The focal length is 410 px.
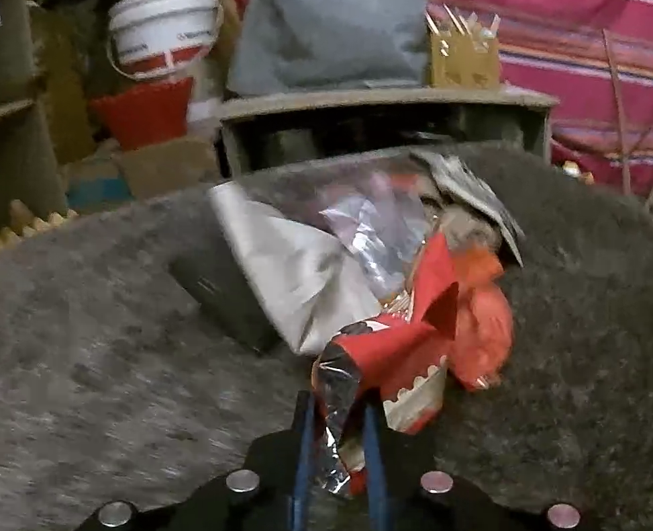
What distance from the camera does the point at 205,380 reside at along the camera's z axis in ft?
0.714

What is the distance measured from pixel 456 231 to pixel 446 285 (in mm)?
126

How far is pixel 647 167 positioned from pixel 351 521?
1.782 m

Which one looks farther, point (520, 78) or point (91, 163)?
point (520, 78)

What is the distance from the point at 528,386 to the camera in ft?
0.609

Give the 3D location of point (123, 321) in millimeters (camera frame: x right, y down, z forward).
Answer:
(-147, 38, 272)

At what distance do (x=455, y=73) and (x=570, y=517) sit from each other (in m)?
0.921

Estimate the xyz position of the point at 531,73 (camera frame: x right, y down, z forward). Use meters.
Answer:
(0.647, -0.631, 1.118)

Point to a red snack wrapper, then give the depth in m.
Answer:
[392,357], 0.113 m

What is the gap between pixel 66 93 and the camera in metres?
0.773

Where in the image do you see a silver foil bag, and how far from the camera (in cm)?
[284, 263], 18.3 cm

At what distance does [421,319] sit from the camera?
0.122 metres

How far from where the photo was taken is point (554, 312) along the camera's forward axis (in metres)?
0.232

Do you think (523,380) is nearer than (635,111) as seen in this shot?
Yes

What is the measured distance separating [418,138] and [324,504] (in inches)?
33.73

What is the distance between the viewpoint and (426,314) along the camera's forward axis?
12.5 cm

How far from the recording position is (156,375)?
0.732 feet

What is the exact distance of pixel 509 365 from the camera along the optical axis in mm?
200

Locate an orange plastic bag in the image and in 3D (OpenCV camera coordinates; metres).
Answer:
(486, 323), at (0.081, 0.029, 0.199)

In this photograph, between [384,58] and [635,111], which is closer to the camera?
[384,58]
